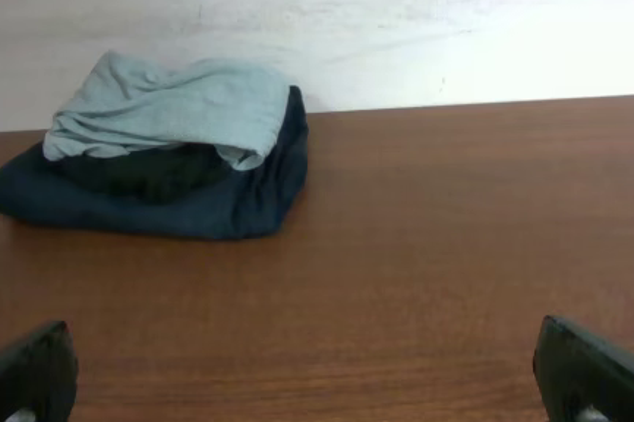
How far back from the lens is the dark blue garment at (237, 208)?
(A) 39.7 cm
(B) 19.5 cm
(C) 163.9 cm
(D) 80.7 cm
A

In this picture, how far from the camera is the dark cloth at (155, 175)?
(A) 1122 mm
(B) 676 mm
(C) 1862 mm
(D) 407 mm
D

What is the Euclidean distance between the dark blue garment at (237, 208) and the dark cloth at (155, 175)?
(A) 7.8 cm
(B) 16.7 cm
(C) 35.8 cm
A

